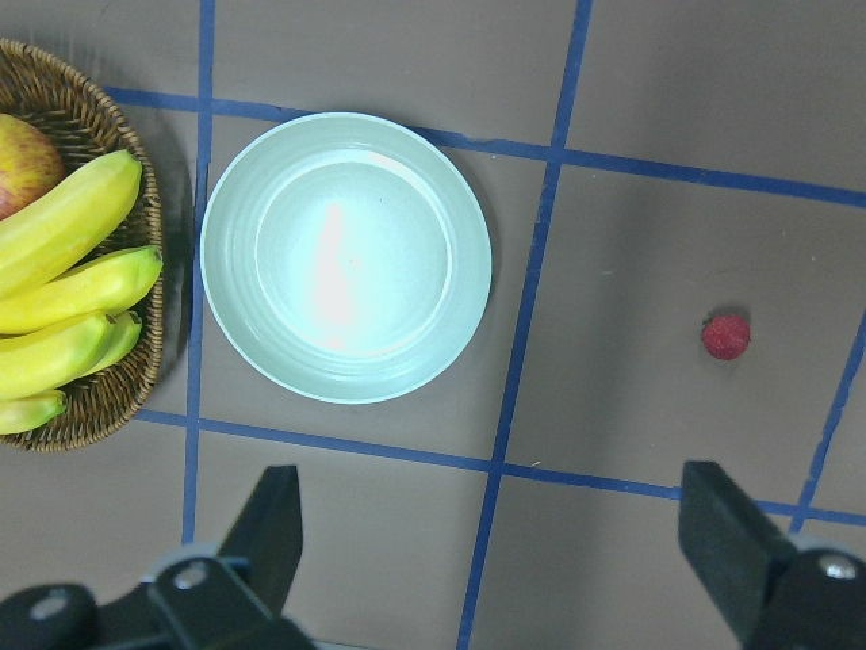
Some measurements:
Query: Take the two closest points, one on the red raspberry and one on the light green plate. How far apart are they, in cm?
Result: 15 centimetres.
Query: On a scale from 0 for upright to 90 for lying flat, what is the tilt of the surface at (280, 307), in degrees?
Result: 79°.
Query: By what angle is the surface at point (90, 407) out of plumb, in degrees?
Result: 58°.
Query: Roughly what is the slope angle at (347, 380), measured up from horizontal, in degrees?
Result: 30°.
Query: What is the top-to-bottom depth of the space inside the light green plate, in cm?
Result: 2 centimetres.
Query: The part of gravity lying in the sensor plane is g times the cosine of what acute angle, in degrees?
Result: 73°.
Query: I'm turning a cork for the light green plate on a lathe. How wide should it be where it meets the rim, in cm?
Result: 19 centimetres.
